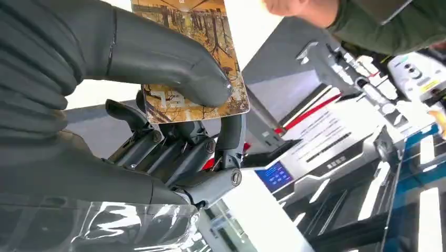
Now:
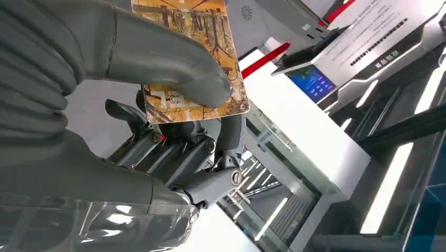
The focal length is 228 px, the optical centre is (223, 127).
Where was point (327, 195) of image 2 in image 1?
out of view
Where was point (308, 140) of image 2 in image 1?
[261, 232]
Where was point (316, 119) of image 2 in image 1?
[271, 210]
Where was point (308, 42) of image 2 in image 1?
[266, 148]
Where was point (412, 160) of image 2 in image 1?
out of view
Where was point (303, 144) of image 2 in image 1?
[255, 236]
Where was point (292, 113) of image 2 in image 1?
[248, 200]
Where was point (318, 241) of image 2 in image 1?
out of view
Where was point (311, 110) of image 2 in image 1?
[267, 200]
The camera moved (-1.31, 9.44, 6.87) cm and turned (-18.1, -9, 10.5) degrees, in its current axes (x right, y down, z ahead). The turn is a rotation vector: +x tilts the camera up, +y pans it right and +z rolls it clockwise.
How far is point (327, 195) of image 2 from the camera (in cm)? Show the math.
Same point in image 1: out of view, so can't triangulate
Depth ≈ 400.2 cm
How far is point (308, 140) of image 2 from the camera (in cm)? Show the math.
Same point in image 1: (261, 232)
Lens distortion: small
Without the rotation = (261, 232) rotated by (18.1, 9, -10.5) degrees = (306, 145)
Shift in y = 145 - 140 = 5 px, too small to triangulate
Depth ≈ 386.3 cm
